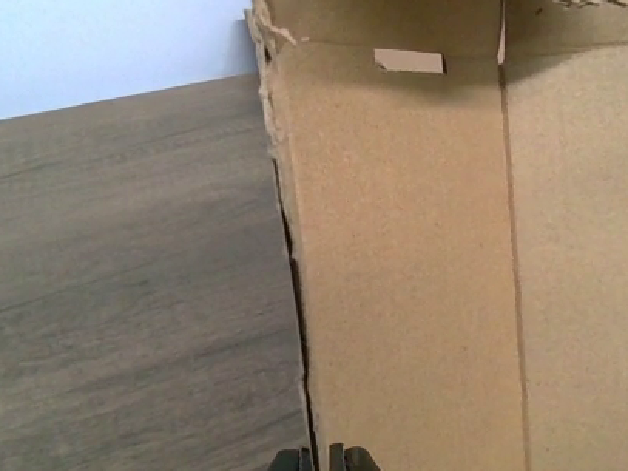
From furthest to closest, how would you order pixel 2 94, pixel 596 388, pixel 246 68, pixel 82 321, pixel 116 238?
pixel 246 68
pixel 2 94
pixel 116 238
pixel 82 321
pixel 596 388

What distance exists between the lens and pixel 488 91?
0.515 ft

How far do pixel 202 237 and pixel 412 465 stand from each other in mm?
242

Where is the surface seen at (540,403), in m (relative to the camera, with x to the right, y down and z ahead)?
(0.066, 0.049, 0.172)

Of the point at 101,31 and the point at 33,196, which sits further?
the point at 101,31

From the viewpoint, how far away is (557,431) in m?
0.171

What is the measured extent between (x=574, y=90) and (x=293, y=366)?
0.172 meters

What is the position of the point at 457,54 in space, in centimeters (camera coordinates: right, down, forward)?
(3.4, -4.3, 14.7)

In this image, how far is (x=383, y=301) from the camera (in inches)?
5.34

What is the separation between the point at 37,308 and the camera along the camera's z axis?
0.311m

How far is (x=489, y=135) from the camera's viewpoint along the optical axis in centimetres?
15.9

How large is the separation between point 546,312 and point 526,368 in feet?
0.056

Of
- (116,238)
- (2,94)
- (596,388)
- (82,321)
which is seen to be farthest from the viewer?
(2,94)

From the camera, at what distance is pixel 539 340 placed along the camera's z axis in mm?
172

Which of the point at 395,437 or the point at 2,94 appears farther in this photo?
the point at 2,94

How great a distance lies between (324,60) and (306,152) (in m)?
0.019

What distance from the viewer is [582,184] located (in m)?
0.170

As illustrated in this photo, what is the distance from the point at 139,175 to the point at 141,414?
7.82 inches

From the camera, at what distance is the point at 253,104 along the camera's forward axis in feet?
1.632

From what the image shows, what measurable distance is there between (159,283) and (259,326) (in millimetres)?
65

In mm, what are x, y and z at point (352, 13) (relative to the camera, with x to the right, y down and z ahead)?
(8, -44, 123)

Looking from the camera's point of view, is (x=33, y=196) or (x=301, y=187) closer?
(x=301, y=187)

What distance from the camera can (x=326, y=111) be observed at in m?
0.123
